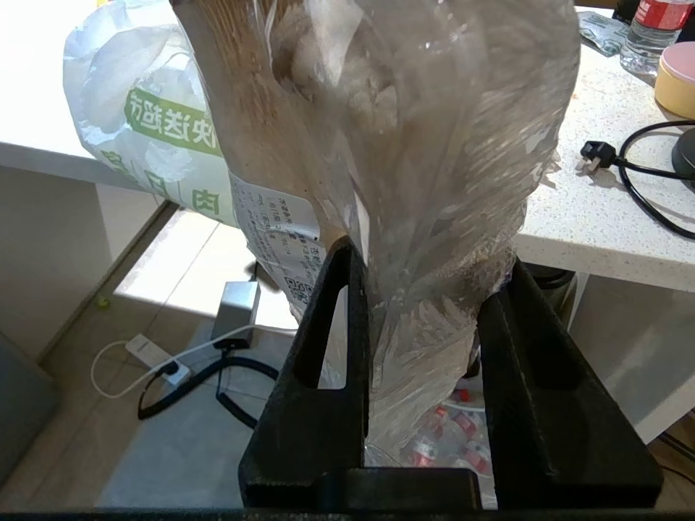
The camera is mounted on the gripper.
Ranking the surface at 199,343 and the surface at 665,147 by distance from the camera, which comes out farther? The surface at 199,343
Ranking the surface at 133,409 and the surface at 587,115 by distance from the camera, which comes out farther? The surface at 133,409
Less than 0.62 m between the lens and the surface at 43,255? No
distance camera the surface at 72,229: 1.24 m
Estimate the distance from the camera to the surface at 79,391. 1.25 m
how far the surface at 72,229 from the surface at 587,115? 1.22 m
